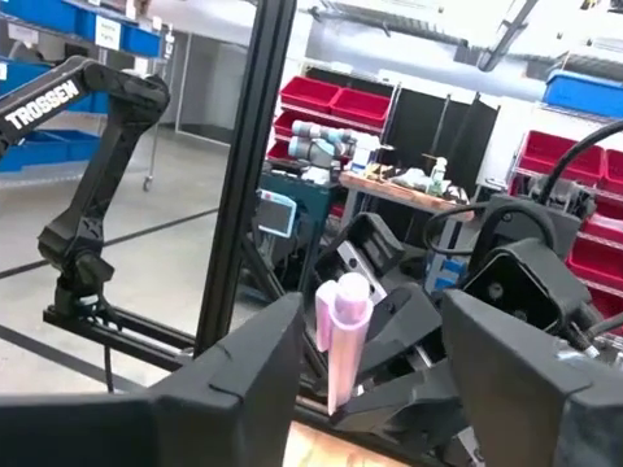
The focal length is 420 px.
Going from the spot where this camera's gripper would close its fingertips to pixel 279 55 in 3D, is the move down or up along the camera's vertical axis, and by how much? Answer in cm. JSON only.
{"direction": "up", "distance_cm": 22.5}

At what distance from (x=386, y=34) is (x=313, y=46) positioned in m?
0.869

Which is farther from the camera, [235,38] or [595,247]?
[235,38]

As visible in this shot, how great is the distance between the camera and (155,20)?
3.742 meters

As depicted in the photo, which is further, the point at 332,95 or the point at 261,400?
the point at 332,95

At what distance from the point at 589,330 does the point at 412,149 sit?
3.582 metres

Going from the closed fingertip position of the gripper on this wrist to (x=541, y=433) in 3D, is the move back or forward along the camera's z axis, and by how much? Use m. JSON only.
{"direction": "back", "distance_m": 0.046}

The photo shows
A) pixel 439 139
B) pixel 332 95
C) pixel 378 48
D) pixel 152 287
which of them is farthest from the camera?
pixel 378 48

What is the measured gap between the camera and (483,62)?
14.173 ft

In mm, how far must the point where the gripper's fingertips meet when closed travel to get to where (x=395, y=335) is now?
103

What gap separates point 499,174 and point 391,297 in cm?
365.7

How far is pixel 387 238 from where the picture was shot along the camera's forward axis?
0.251m

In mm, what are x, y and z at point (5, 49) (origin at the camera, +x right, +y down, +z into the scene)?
(-2327, -1400, 3279)

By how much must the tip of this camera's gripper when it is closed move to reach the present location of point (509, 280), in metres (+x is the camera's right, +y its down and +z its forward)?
(0.086, 0.005, 0.101)

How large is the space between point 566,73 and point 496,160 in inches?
33.38

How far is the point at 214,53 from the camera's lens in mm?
5281

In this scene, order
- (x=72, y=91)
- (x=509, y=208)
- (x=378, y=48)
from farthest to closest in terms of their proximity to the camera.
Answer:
1. (x=378, y=48)
2. (x=72, y=91)
3. (x=509, y=208)

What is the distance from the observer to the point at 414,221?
2734mm

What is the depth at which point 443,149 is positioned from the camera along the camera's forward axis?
11.419ft

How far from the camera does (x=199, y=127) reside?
551.3cm

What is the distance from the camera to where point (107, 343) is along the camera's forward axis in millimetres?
644

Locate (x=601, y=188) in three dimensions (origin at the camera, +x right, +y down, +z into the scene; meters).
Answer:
(2.112, -0.326, 2.940)

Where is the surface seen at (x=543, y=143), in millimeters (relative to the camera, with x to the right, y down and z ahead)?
(1719, -669, 3023)

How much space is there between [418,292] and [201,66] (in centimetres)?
572.6

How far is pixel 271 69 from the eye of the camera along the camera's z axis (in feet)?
1.611

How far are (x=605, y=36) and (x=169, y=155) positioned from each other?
16.241 feet

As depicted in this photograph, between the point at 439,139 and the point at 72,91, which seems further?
the point at 439,139
